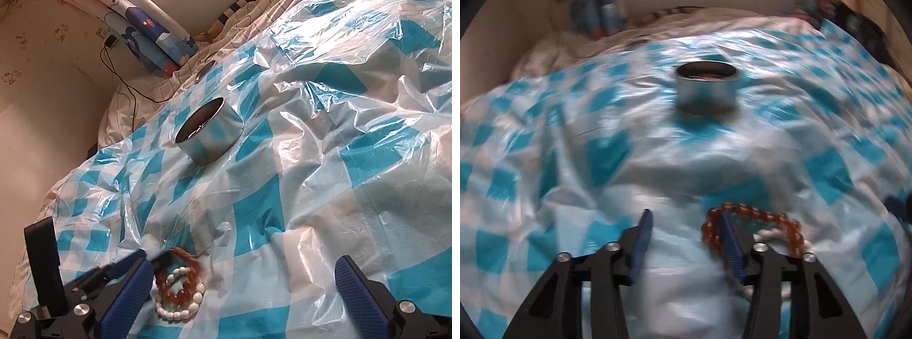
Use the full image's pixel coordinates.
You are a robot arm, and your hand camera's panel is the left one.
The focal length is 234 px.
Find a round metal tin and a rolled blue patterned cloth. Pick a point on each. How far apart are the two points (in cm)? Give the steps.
Round metal tin: pixel (211, 136), depth ~ 30.3 cm
Rolled blue patterned cloth: pixel (152, 38), depth ~ 74.8 cm
Gap in the image plane ~ 67.1 cm
Depth gap = 74.8 - 30.3 = 44.5 cm
Total distance = sqrt(gap in the image plane**2 + depth gap**2) = sqrt(67.1**2 + 44.5**2) = 80.5 cm
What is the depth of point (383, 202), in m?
0.111
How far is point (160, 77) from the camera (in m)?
0.880
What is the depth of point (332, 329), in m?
0.087
